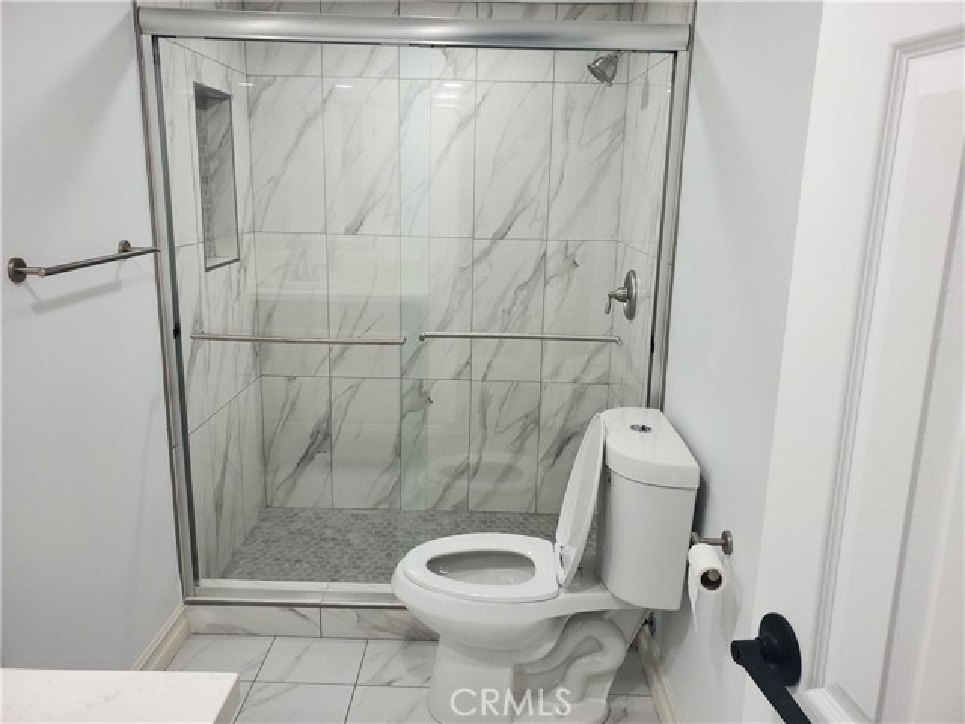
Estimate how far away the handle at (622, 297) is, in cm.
266.8
